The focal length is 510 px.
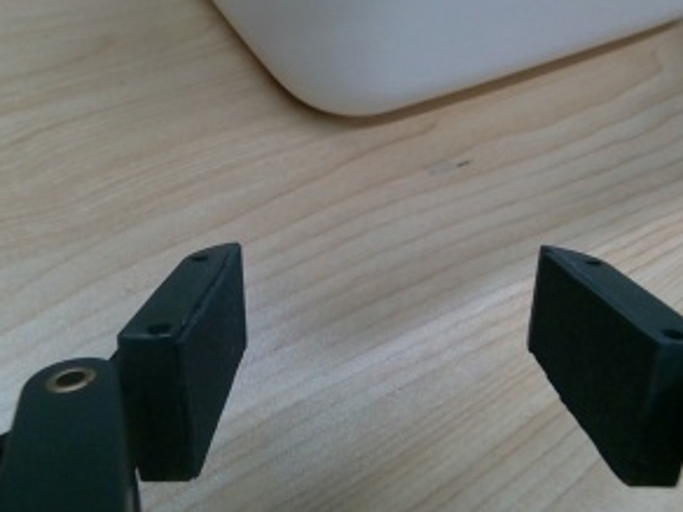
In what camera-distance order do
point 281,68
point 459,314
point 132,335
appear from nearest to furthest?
point 132,335 < point 459,314 < point 281,68

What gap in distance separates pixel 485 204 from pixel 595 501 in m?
0.093

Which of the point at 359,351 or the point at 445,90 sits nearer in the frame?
the point at 359,351

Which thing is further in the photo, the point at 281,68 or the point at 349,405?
the point at 281,68

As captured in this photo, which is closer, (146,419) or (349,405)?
(146,419)

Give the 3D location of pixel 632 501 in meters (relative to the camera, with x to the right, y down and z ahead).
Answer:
(0.071, 0.060, 0.123)

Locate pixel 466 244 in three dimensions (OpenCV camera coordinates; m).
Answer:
(0.040, -0.004, 0.162)

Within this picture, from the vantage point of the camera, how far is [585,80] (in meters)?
0.221

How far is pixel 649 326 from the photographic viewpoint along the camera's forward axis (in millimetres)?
71

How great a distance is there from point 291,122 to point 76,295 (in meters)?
0.092

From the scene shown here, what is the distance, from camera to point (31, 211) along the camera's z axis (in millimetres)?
148

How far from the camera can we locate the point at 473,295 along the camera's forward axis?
0.151 metres

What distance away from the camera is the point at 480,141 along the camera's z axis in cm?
19.0

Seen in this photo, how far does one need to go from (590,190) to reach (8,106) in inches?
8.07

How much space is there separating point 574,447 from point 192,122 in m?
0.154

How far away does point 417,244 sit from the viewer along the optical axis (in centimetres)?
15.9

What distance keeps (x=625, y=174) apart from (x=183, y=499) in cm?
18.2

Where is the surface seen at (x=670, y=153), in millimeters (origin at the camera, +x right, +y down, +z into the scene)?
(130, -41, 200)

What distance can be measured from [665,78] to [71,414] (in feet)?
0.877

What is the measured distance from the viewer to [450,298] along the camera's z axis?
0.491 ft

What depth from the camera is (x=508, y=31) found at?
0.175 meters

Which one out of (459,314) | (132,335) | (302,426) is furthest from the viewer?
(459,314)

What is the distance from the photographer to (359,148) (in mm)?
180
